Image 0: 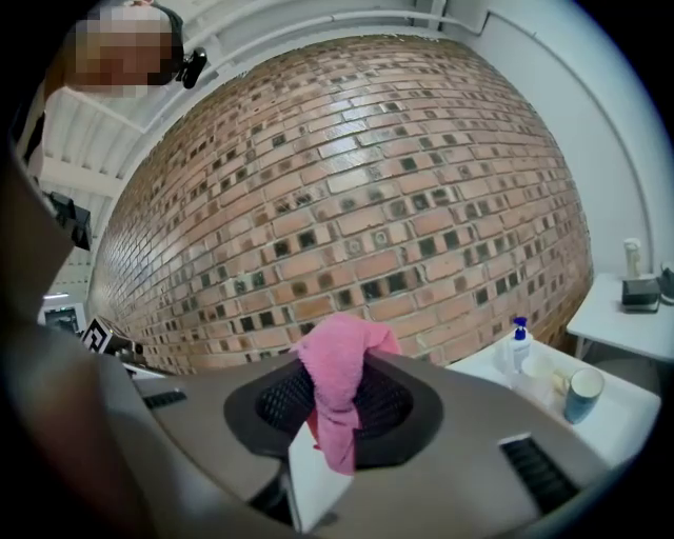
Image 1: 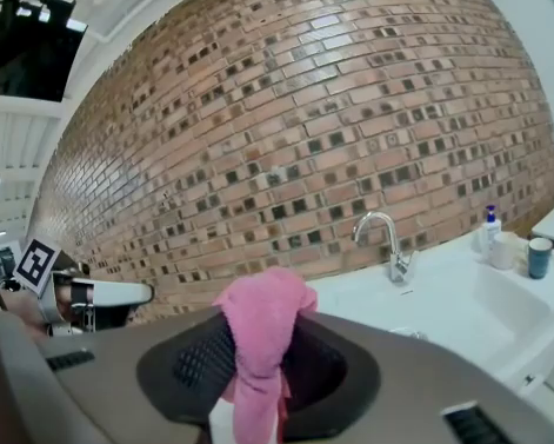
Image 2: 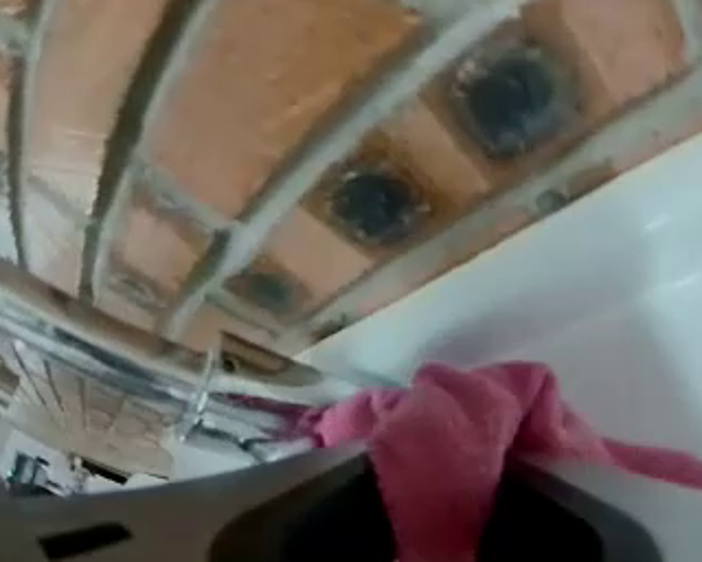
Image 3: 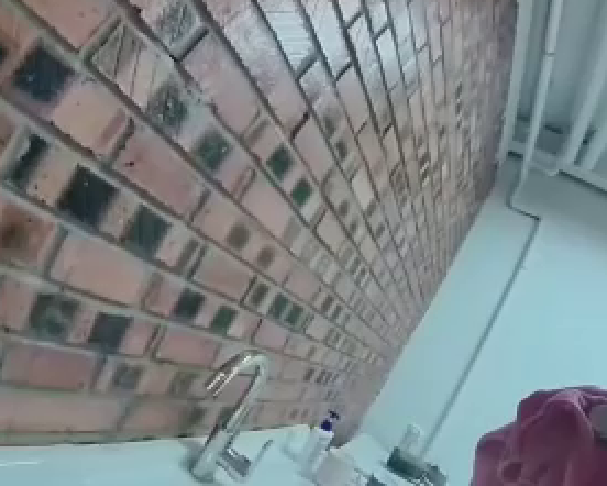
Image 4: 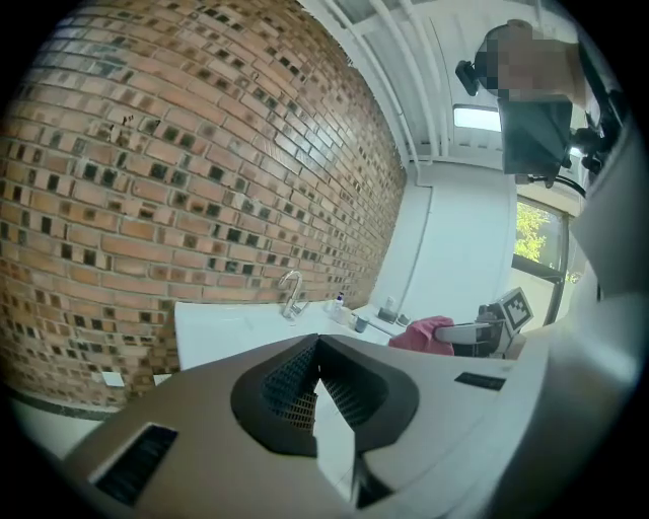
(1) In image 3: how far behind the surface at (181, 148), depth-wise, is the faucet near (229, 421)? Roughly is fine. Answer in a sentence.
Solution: Measured from the camera, the faucet near (229, 421) sits behind the surface at (181, 148) by 13 centimetres.
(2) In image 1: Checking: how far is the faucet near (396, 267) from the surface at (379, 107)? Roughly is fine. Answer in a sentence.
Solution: Going straight from the faucet near (396, 267) to the surface at (379, 107) covers 55 centimetres.
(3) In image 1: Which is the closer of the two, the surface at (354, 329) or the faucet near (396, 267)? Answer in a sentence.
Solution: Looking at the surface at (354, 329) and the faucet near (396, 267), what sits nearer the lens is the surface at (354, 329).
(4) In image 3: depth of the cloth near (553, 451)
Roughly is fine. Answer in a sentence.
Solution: Relative to the camera, the cloth near (553, 451) sits at a depth of 16 centimetres.
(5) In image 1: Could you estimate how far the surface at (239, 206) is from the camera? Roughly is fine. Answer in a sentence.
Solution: The z-distance from the camera to the surface at (239, 206) is 68 centimetres.
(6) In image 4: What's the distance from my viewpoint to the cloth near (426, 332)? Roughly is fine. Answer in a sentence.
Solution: The z-distance from the camera to the cloth near (426, 332) is 22 centimetres.
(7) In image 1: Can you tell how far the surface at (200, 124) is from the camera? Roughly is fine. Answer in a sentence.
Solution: In camera coordinates, the surface at (200, 124) has a depth of 64 centimetres.
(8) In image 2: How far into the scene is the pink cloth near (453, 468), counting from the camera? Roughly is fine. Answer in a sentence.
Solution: Measured from the camera, the pink cloth near (453, 468) is 8 centimetres away.
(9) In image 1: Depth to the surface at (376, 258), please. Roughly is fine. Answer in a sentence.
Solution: From where the picture was taken, the surface at (376, 258) is about 62 centimetres away.
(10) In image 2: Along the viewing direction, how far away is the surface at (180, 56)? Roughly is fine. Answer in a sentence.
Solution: The camera sees the surface at (180, 56) at a depth of 10 centimetres.
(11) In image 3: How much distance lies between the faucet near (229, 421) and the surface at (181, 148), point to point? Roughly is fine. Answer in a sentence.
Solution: The estimated distance from the surface at (181, 148) to the faucet near (229, 421) is 43 centimetres.
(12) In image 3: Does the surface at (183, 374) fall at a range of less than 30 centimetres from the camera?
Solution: no
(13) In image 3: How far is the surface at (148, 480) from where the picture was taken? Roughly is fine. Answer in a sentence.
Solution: Seen from the camera, the surface at (148, 480) lies at a depth of 41 centimetres.
